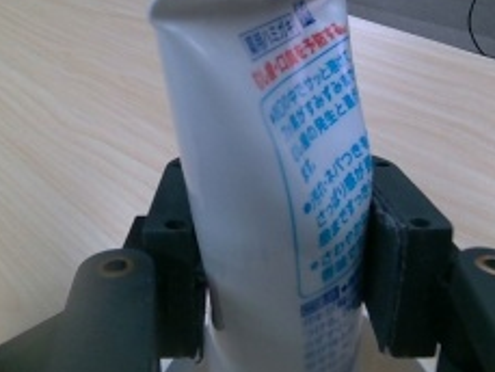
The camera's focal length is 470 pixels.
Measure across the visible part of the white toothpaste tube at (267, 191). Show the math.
Physical size ≈ 3.2 cm
Edge pixels: (189, 197), (370, 184)
Size in the image = √((370 − 189)² + (197 − 184)²) = 181 px
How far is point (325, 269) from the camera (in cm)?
7.8
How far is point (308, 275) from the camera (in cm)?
7.7
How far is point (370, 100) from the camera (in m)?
0.333
